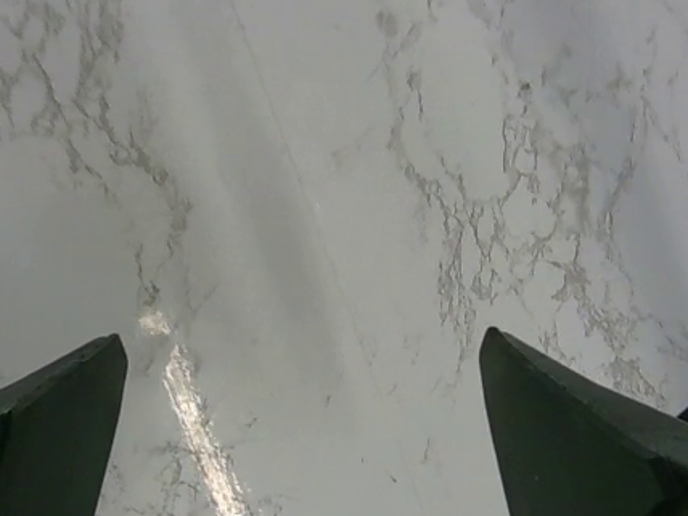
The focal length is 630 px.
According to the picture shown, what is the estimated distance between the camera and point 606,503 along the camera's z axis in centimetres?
8.9

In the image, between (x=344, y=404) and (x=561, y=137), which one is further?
(x=561, y=137)

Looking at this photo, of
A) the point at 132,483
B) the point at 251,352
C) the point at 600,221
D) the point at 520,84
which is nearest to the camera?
the point at 132,483

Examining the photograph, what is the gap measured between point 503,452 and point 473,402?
7.62 inches

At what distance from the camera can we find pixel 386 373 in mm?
298

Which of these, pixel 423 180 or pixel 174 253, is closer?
pixel 174 253

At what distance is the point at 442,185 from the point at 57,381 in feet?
0.82

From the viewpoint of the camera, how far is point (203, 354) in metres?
0.25

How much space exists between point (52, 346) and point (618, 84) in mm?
371

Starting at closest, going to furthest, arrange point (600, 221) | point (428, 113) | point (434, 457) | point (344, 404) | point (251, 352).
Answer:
point (251, 352) → point (344, 404) → point (434, 457) → point (428, 113) → point (600, 221)

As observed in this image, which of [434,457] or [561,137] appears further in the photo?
[561,137]

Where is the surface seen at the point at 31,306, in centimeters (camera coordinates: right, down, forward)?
(-11.3, 1.7, 22.0)

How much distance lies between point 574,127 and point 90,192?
285 mm

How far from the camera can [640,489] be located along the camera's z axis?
0.08m

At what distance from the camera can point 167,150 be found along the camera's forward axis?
0.831 feet

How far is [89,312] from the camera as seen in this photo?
0.23 m

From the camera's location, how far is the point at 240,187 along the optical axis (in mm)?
268

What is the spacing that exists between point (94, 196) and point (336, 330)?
0.12 metres

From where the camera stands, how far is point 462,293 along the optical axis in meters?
0.33

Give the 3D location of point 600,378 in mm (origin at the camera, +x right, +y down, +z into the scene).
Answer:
(151, 71, 378)

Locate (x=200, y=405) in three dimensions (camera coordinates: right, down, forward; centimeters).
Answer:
(-5.8, 5.9, 24.9)

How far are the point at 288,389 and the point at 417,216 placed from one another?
0.11 meters

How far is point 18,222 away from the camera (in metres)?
0.22
